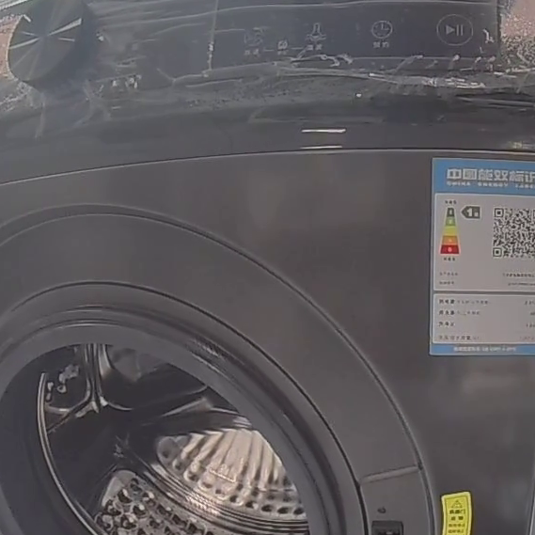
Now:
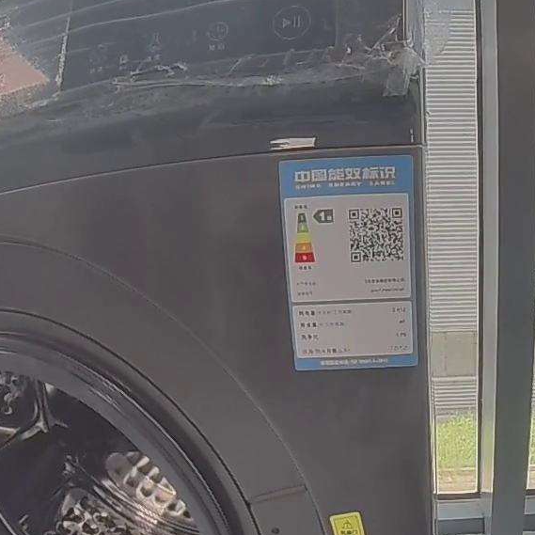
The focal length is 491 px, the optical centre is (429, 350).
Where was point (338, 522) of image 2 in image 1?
[448, 502]
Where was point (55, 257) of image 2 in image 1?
[186, 232]
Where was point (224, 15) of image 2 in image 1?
[387, 14]
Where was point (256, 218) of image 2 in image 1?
[405, 209]
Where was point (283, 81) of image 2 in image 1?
[446, 83]
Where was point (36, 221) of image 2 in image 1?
[167, 195]
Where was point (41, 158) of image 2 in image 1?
[181, 133]
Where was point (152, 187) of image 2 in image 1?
[302, 171]
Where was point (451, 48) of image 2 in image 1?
hidden
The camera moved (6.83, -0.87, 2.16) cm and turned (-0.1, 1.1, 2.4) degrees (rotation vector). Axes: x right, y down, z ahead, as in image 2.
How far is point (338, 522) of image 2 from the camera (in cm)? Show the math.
Same point in image 1: (448, 502)
Lens distortion: too large to triangulate
Estimated depth ≈ 29.9 cm
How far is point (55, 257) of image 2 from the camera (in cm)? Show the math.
Same point in image 1: (186, 232)
Lens distortion: too large to triangulate
Estimated depth ≈ 24.2 cm
